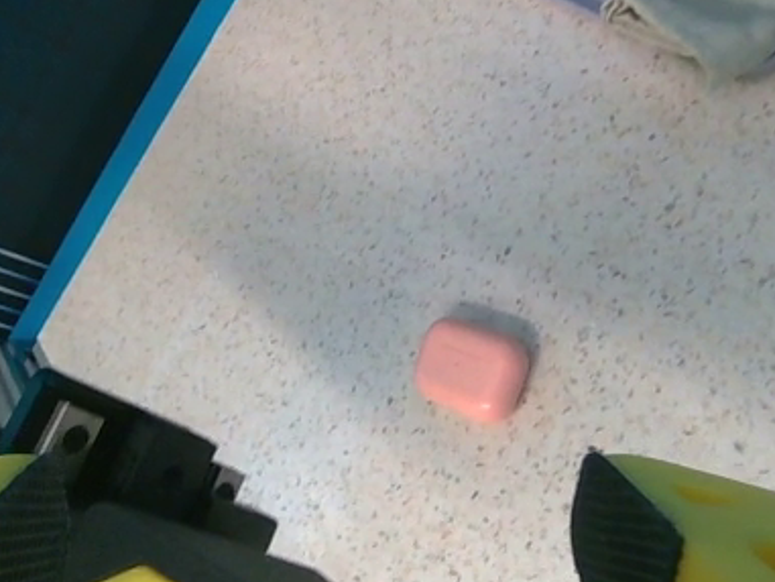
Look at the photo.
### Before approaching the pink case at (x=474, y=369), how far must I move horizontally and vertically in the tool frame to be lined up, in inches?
right 3; down 7

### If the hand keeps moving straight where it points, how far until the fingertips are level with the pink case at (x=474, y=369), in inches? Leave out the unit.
10

